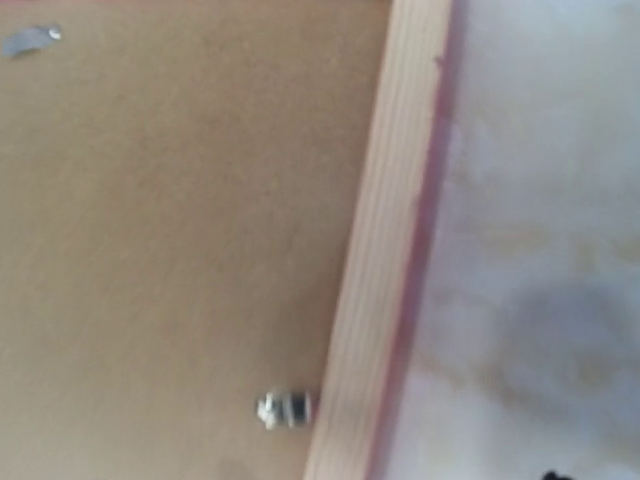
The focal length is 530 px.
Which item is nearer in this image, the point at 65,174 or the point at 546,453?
the point at 546,453

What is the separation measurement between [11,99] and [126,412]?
0.11 m

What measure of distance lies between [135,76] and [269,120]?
4.6cm

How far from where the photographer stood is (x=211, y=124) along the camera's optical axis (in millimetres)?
139

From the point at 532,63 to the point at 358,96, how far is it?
50 mm

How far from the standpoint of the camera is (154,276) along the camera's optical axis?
141 mm

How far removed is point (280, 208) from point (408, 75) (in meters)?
0.05

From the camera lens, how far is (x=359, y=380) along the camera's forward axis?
12.5 cm

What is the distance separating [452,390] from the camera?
0.436 ft

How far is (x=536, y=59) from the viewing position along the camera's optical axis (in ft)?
0.44

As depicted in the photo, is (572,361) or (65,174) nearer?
(572,361)

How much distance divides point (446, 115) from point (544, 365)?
7.1 cm

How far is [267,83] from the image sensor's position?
0.444ft

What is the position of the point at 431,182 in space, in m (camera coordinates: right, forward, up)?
(0.030, 0.138, 0.015)

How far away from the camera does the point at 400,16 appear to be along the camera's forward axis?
12.7 centimetres

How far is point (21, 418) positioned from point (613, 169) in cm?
18.8

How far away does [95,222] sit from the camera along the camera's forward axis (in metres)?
0.15

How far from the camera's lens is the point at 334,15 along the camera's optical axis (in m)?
0.13

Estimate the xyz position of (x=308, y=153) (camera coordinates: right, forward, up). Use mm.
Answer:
(-3, 131, 22)

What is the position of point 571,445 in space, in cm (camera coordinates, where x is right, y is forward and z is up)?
(6.6, 12.5, -5.4)

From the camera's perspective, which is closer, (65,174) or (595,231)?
(595,231)
